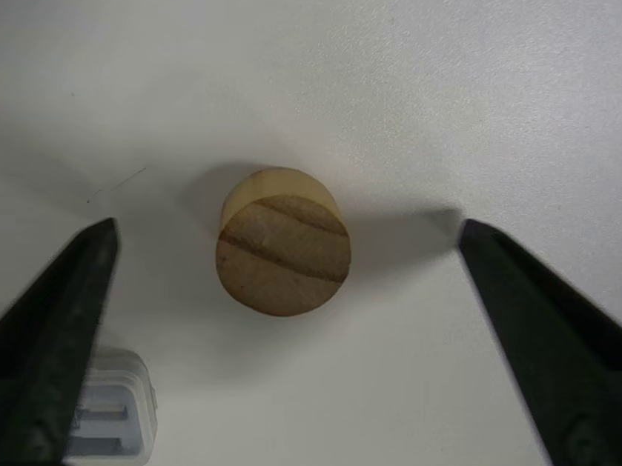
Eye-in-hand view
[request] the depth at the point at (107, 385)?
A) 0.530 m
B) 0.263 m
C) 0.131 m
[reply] C
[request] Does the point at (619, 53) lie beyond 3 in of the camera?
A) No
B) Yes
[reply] B
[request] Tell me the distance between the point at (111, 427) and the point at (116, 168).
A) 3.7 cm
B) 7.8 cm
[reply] B
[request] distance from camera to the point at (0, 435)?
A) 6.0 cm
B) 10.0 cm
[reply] A
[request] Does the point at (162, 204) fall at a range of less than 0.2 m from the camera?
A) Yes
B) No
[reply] A
